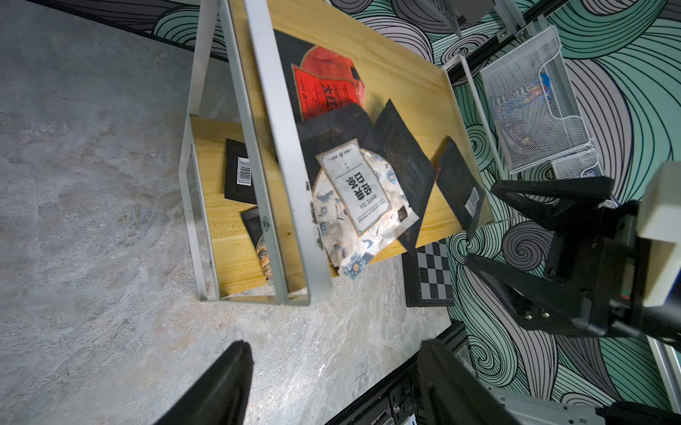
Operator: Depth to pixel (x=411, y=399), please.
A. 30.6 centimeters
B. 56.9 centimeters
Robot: B
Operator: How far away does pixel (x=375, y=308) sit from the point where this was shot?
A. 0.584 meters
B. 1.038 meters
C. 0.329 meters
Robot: A
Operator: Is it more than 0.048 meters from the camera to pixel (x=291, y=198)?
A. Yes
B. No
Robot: A
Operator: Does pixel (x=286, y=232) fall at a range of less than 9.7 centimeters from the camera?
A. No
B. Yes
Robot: A
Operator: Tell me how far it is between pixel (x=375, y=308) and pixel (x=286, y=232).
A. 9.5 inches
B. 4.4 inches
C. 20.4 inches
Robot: C
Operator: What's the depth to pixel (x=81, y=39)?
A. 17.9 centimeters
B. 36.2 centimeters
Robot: B
